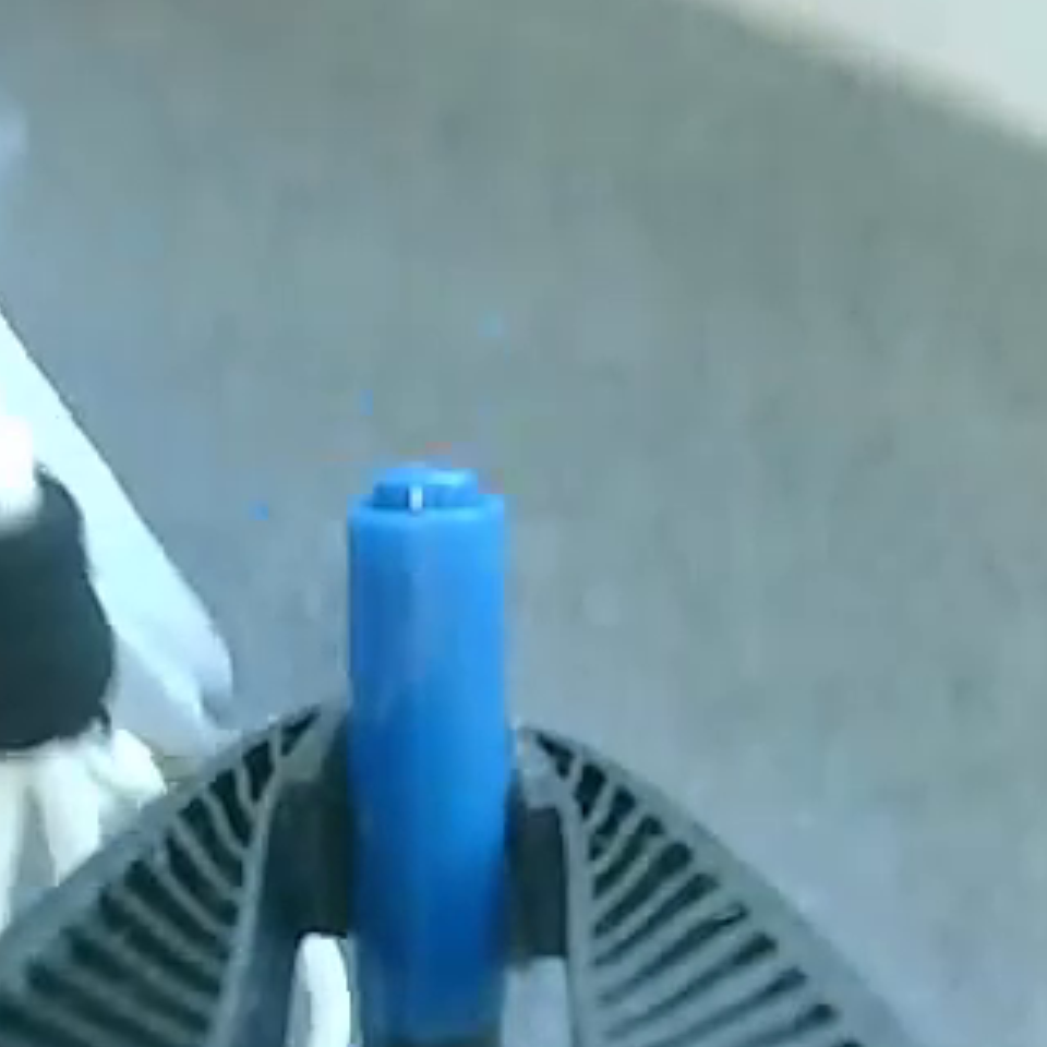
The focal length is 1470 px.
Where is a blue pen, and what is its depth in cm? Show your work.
Location: (430, 744)
Endpoints: (354, 860), (505, 860)
Apparent size = 505 - 354 = 151 px
Physical size ≈ 1.2 cm
Distance from the camera = focal length × physical size / apparent size = 1470 × 1.2 / 151 = 11.7 cm
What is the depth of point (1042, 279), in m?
0.352
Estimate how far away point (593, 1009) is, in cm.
9.4
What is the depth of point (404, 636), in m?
0.116
